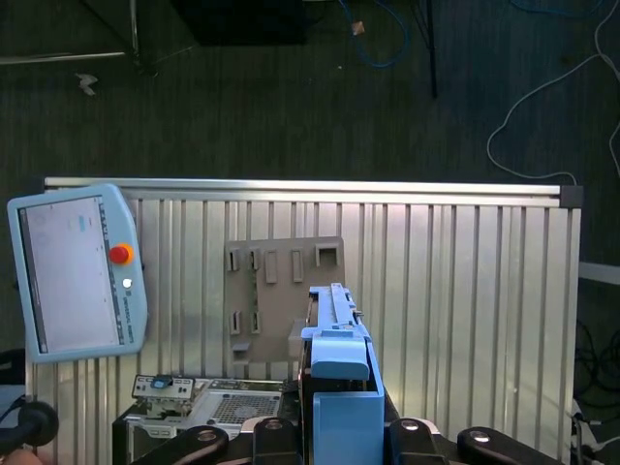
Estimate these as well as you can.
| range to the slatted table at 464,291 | 0.7 meters. |
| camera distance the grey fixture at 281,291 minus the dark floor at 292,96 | -0.8 meters. |
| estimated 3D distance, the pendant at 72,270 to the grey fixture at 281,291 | 0.4 meters. |
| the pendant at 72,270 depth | 0.7 meters. |
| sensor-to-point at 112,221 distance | 0.6 meters. |
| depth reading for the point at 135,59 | 1.4 meters. |
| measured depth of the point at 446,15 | 1.5 meters. |
